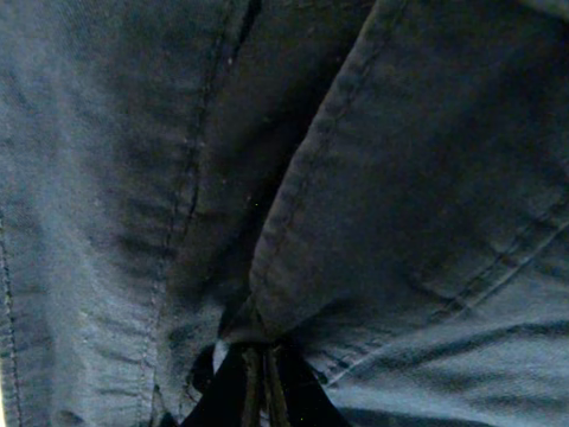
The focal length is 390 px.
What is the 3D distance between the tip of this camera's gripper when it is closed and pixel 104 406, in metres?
0.047

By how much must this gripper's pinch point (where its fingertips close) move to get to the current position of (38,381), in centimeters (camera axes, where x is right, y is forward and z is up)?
(-6.1, 0.5, -1.2)

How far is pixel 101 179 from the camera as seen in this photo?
2.77 inches

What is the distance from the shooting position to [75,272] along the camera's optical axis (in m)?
0.081

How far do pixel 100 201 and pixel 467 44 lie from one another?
6.8 centimetres

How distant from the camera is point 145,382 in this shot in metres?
0.096

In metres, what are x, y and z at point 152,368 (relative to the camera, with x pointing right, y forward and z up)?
(-0.033, 0.093, -0.038)

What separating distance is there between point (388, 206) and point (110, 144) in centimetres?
5.1

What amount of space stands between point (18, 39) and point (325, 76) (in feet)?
0.164

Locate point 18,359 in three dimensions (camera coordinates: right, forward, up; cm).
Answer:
(-6.9, 9.5, -3.8)

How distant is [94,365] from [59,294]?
0.072 ft

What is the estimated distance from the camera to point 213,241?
0.252 feet

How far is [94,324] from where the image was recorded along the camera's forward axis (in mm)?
88

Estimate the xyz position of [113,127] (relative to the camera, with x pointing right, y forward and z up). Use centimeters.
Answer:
(-3.0, 6.6, 1.5)

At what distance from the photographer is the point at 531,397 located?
0.302 feet

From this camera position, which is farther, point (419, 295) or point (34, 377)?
point (34, 377)

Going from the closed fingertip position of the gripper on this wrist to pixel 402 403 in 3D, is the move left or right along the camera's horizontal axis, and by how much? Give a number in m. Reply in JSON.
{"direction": "right", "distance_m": 0.035}

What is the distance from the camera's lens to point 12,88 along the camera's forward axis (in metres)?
0.064

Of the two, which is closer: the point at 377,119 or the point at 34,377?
the point at 377,119

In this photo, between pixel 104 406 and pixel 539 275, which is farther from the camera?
pixel 104 406

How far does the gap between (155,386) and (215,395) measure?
0.043m

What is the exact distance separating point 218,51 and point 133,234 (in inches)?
1.53

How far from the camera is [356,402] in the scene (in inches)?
3.77

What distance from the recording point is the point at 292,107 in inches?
2.54

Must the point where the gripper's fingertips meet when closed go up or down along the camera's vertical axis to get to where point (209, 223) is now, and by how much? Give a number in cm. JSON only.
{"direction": "up", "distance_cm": 3.2}
